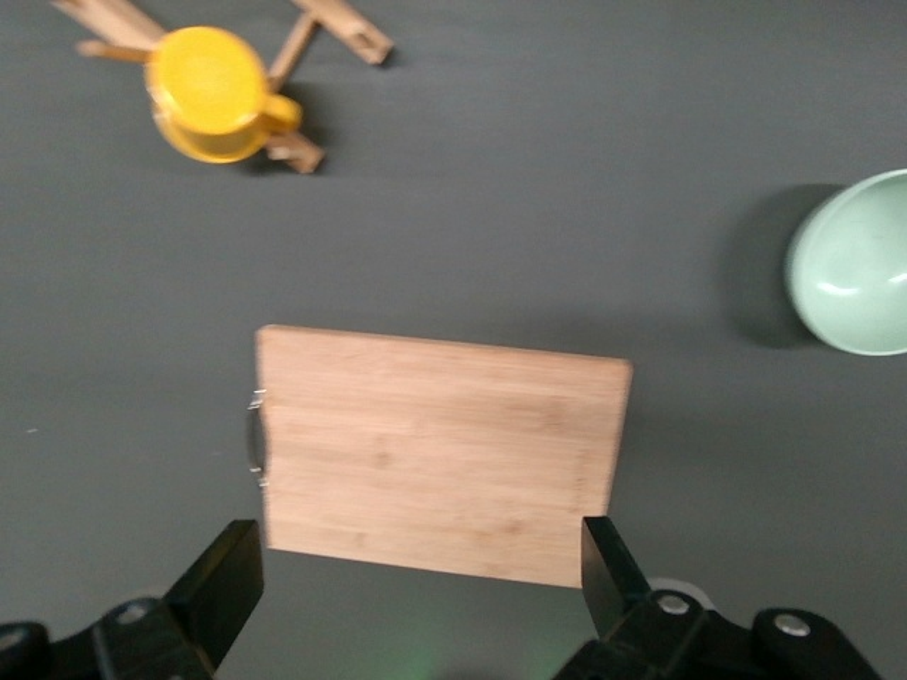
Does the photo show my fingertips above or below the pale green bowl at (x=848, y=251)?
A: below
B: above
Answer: A: below
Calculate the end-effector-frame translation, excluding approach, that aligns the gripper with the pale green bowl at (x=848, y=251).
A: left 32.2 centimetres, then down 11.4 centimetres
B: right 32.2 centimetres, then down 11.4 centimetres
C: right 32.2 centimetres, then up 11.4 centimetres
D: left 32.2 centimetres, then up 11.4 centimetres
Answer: C: right 32.2 centimetres, then up 11.4 centimetres
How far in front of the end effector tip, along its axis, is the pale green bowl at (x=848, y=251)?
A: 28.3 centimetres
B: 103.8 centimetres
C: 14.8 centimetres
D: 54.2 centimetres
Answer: A: 28.3 centimetres
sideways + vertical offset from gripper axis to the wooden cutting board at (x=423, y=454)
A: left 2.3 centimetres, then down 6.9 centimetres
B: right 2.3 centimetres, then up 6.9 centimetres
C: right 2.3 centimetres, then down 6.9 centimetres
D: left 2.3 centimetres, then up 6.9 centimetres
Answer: A: left 2.3 centimetres, then down 6.9 centimetres
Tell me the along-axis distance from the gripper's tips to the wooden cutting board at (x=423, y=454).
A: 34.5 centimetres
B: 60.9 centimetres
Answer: A: 34.5 centimetres
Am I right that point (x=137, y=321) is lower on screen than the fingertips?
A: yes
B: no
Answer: B: no
